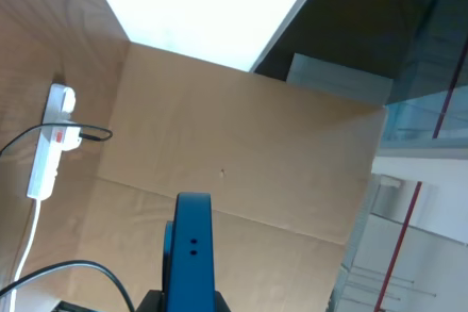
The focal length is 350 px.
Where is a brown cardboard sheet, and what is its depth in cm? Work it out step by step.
Pixel: (245, 137)
Opposite edges: (114, 111), (368, 177)
Apparent size = √((368 - 114)² + (177 - 111)²) = 262 px
Physical size ≈ 76.4 cm
Distance = focal length × physical size / apparent size = 350 × 76.4 / 262 = 102.1 cm
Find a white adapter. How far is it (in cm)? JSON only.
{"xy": [59, 137], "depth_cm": 59.3}
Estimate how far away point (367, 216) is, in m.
3.297
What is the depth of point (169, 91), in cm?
101.1
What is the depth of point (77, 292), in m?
1.088
